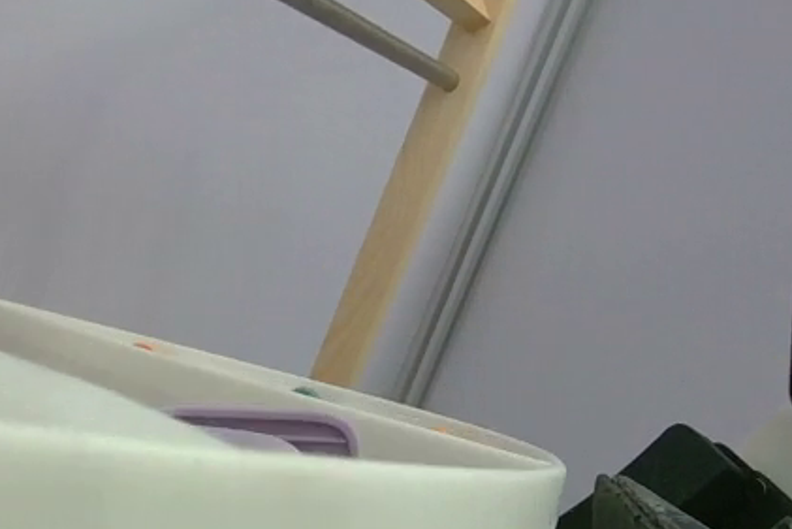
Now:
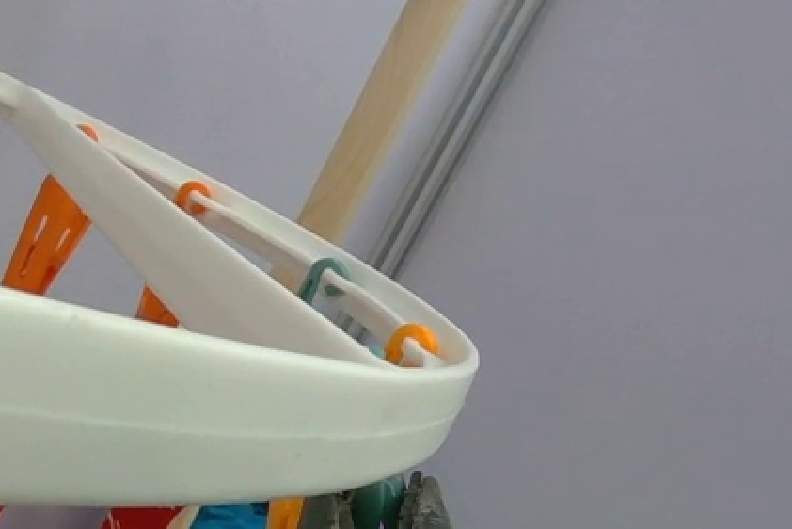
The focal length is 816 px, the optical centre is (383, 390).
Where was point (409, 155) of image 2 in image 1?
[436, 254]
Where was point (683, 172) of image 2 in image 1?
[712, 242]
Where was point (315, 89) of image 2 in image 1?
[335, 205]
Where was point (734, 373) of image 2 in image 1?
out of view
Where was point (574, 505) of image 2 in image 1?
out of view
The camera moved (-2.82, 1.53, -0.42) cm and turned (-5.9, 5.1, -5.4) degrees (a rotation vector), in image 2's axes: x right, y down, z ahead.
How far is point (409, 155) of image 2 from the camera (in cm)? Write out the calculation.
Match in image 1: (436, 254)
Lens distortion: small
Corrected for the turn = (436, 254) rotated by (5.9, -5.1, 5.4) degrees = (381, 169)
Disparity in x = 381 - 409 = -28 px
Pixels from centre = 381 - 383 = -2 px
Depth = (focal length × move right - pixels from centre × move ahead) / disparity = (816 × (-2.82) - (-2) × (-0.42)) / (-28) = (-2301.12 - 0.84) / (-28) = -2301.96 / (-28) = 82.2 cm
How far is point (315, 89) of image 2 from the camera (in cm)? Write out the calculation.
Match in image 1: (335, 205)
Lens distortion: small
Corrected for the turn = (335, 205) rotated by (5.9, -5.1, 5.4) degrees = (281, 105)
Disparity in x = 281 - 315 = -34 px
Pixels from centre = 281 - 383 = -102 px
Depth = (focal length × move right - pixels from centre × move ahead) / disparity = (816 × (-2.82) - (-102) × (-0.42)) / (-34) = (-2301.12 - 42.84) / (-34) = -2343.96 / (-34) = 68.9 cm
